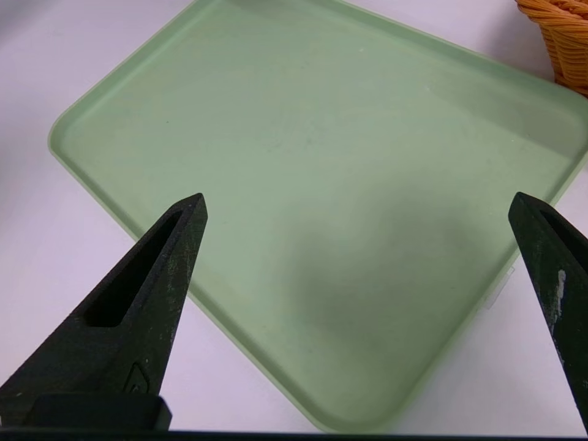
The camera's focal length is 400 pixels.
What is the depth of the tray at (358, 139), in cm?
30.1
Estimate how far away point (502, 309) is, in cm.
22.7
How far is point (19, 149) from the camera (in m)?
0.38
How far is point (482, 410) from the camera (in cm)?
20.7
